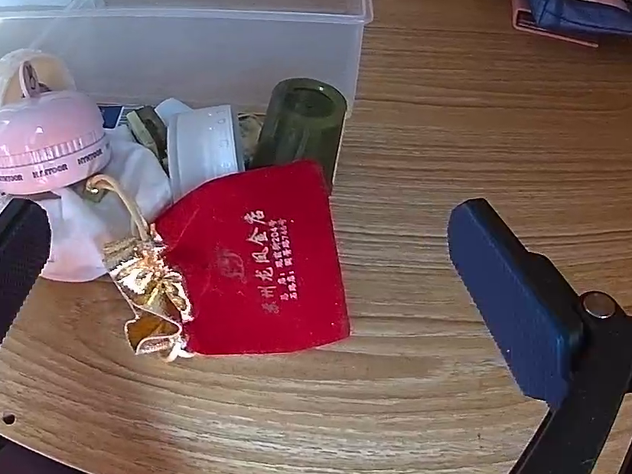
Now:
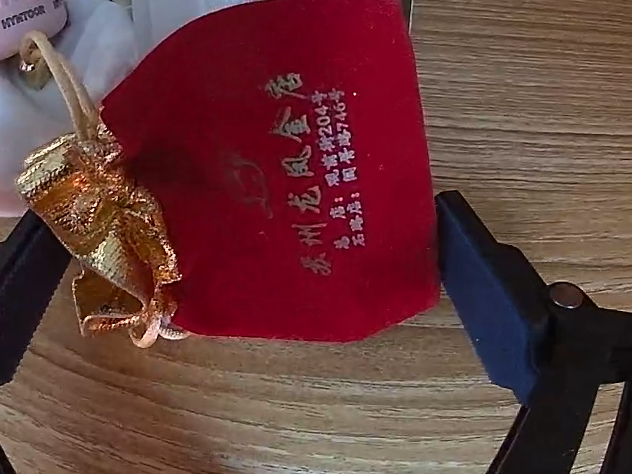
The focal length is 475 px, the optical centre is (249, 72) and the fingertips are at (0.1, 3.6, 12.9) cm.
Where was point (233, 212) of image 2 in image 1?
[224, 281]
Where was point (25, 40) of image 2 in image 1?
[93, 173]
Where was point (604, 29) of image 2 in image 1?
[493, 159]
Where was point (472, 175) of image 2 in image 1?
[373, 264]
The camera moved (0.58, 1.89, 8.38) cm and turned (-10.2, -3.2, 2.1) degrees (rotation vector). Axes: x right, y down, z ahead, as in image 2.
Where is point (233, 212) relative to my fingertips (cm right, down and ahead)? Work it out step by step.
Same point in image 1: (224, 281)
Lens distortion: too large to triangulate
Depth by eye ≈ 9.3 cm
Right of the camera = (x - centre x) · depth / focal length = (233 - 249) · 9.3 / 475 = -0.3 cm
Down from the camera = (y - centre y) · depth / focal length = (212 - 72) · 9.3 / 475 = 2.7 cm
Offset = (right, down, depth) - fingertips = (-0.3, 2.7, 9.3) - (0.1, 3.6, 12.9) = (-0.4, -0.9, -3.6) cm
Between the fingers? maybe
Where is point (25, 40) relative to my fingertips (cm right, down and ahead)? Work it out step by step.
Same point in image 1: (93, 173)
Lens distortion: noticeable, but triangulation still works here
With the camera's turn undone = (93, 173) rotated by (10.2, 3.2, -2.1) degrees = (127, 91)
Parallax in x = 127 - 25 = 102 px
Pixels from centre = 127 - 249 = -122 px
Depth = (focal length · move right - pixels from centre · move ahead) / parallax = (475 · 0.58 - (-122) · 8.38) / 102 = (275.5 - (-1022.36)) / 102 = 1297.86 / 102 = 12.7 cm
Right of the camera ≈ -6.5 cm
Down from the camera ≈ -0.9 cm
Offset = (right, down, depth) - fingertips = (-6.5, -0.9, 12.7) - (0.1, 3.6, 12.9) = (-6.6, -4.5, -0.2) cm
Between the fingers? no
